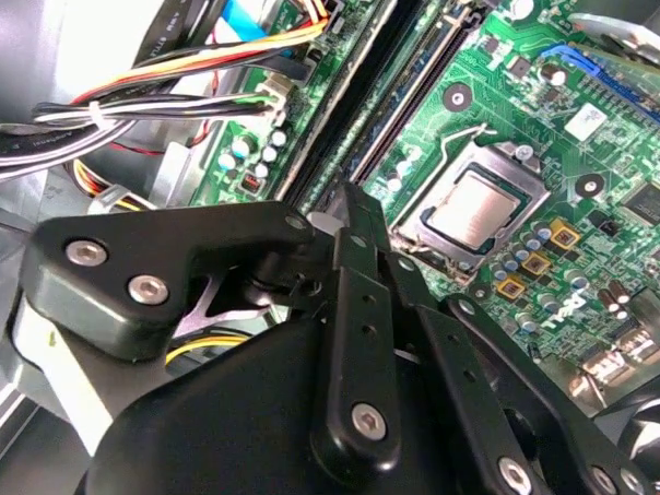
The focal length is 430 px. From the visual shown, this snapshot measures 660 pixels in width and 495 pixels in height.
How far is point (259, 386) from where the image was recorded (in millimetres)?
71

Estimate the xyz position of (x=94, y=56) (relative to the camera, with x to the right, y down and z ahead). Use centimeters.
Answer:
(-11.2, -9.1, 19.9)

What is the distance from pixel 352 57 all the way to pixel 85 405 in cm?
15.0

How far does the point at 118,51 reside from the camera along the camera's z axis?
19.7 cm

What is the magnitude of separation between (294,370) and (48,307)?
0.04 meters

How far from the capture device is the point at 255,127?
0.17 metres

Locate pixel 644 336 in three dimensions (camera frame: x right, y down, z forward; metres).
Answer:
(0.169, 0.048, 0.234)

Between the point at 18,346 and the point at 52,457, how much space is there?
0.566ft

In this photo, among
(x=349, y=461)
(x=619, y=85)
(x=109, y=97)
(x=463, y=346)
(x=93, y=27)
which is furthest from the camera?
(x=93, y=27)

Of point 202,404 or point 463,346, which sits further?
point 463,346

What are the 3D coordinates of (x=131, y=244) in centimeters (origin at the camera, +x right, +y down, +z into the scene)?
(-3.8, -0.1, 8.1)

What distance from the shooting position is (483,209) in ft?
0.66

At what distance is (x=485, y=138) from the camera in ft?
0.62

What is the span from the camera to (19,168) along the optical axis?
0.14 meters

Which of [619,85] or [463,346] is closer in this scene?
[463,346]

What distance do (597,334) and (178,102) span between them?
0.25 meters

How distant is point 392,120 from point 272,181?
6.1cm

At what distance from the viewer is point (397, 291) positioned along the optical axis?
4.59 inches

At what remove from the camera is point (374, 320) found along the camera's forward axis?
0.09 metres

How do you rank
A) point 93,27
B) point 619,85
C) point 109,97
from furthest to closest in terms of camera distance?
1. point 93,27
2. point 619,85
3. point 109,97

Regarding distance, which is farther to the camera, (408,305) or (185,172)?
(185,172)

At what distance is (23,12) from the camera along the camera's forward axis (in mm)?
191

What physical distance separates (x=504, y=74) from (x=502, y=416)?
0.14 metres
